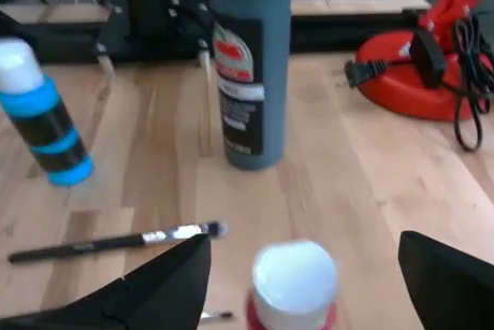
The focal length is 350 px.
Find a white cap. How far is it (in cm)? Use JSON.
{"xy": [294, 269], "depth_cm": 11.0}
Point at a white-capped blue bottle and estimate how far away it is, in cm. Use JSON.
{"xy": [27, 94], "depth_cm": 21.4}
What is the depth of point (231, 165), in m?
0.286
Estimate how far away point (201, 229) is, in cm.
23.9
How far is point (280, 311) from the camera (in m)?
0.103
